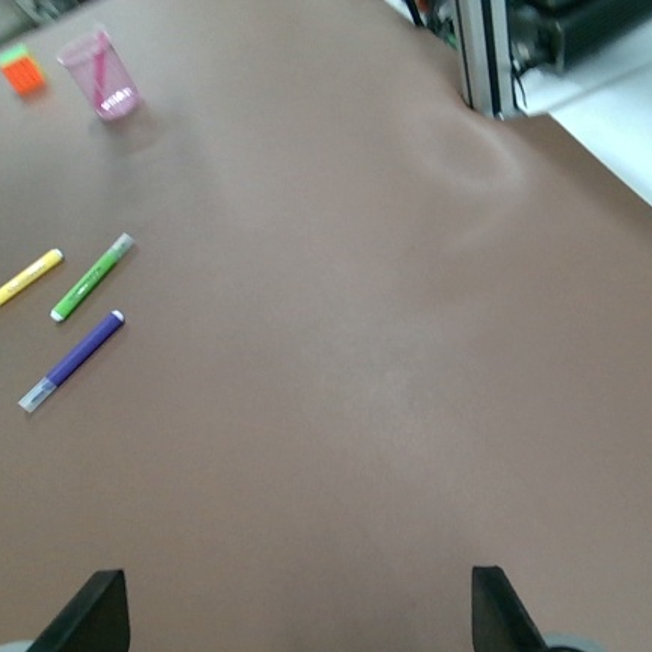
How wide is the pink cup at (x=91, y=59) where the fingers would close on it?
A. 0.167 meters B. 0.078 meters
B
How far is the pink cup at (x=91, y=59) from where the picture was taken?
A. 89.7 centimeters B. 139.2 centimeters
A
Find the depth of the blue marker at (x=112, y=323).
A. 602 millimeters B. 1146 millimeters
A
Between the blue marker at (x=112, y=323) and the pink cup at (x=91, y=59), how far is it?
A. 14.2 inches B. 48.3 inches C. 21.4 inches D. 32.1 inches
C
